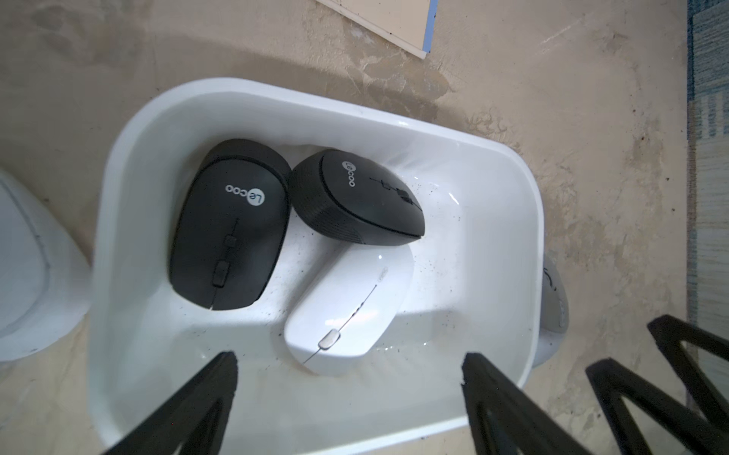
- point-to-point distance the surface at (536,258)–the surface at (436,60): 17 centimeters
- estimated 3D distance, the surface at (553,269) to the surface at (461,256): 11 centimeters
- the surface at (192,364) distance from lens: 16 centimeters
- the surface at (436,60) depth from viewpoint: 22 centimeters
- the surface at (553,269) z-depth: 26 centimeters
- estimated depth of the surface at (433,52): 22 centimeters
